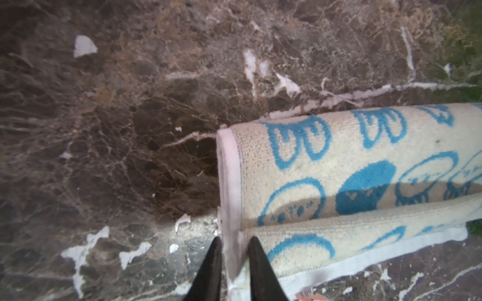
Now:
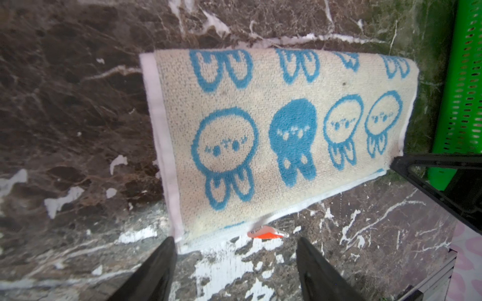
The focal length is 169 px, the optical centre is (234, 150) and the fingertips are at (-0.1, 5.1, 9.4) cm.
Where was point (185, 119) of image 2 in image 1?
[258, 196]
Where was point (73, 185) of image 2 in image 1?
[144, 241]
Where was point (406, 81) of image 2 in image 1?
out of view
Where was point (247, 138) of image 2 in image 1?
[313, 203]
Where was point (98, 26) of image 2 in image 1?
[180, 98]
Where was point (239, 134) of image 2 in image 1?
[306, 200]
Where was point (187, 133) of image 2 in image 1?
[257, 207]
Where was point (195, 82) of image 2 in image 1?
[272, 164]
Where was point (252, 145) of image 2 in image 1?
[317, 209]
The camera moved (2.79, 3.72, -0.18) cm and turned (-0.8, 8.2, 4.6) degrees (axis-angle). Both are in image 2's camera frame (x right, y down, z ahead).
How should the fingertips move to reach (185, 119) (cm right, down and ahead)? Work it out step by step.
In image 1: (258, 196)
Lens distortion: small
Without the rotation = (258, 196) rotated by (0.8, -8.2, -4.6) degrees = (237, 192)
Shift in y = 192 - 119 = 73 px
Pixels from centre = 192 - 150 = 42 px
Depth = (focal length * move down - pixels from centre * move ahead) / shift = (169 * 3.72 - 42 * (-0.18)) / 73 = (628.68 - (-7.56)) / 73 = 636.24 / 73 = 8.7 cm
Right of the camera = (x - centre x) * depth / focal length = (185 - 234) * 8.7 / 169 = -2.5 cm
Down from the camera = (y - centre y) * depth / focal length = (119 - 150) * 8.7 / 169 = -1.6 cm
Offset = (right, down, depth) - fingertips = (-2.5, -1.6, 8.7) - (-0.1, 5.1, 9.4) = (-2.4, -6.7, -0.7) cm
Is that point where the fingertips would close? no
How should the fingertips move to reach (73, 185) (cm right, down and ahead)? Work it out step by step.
In image 1: (144, 241)
Lens distortion: small
Without the rotation = (144, 241) rotated by (0.8, -8.2, -4.6) degrees = (120, 254)
Shift in y = 254 - 185 = 69 px
Pixels from centre = 254 - 150 = 104 px
Depth = (focal length * move down - pixels from centre * move ahead) / shift = (169 * 3.72 - 104 * (-0.18)) / 69 = (628.68 - (-18.72)) / 69 = 647.4 / 69 = 9.4 cm
Right of the camera: about -8.9 cm
Down from the camera: about 1.8 cm
Offset = (right, down, depth) - fingertips = (-8.9, 1.8, 9.4) - (-0.1, 5.1, 9.4) = (-8.8, -3.3, 0.0) cm
Is that point where the fingertips would close? no
